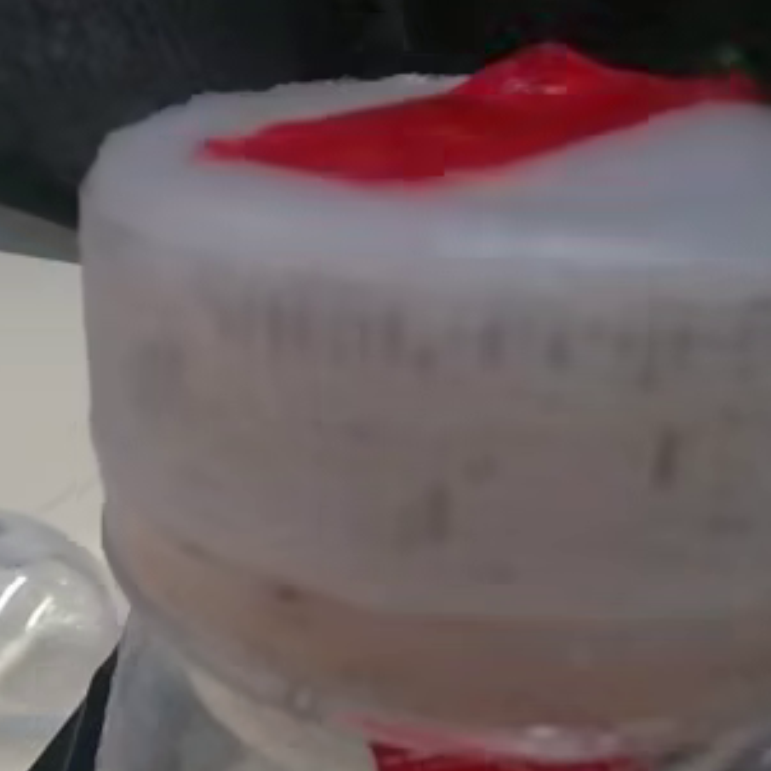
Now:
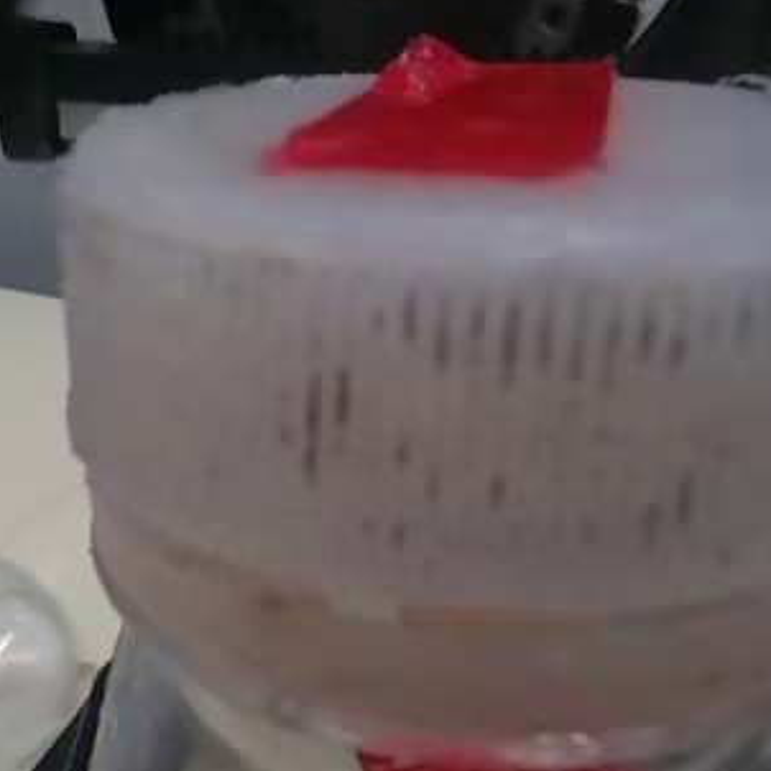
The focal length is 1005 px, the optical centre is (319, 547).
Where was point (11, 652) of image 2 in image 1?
[51, 614]
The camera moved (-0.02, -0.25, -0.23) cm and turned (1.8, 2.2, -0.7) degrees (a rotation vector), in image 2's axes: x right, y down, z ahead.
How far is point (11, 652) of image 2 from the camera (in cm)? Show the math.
Match in image 1: (51, 614)
Lens distortion: small
Without the rotation = (51, 614) rotated by (-1.8, -2.2, 0.7) degrees = (7, 643)
Disparity in y = 643 - 652 = -9 px, too small to triangulate
Estimated depth: about 27.5 cm
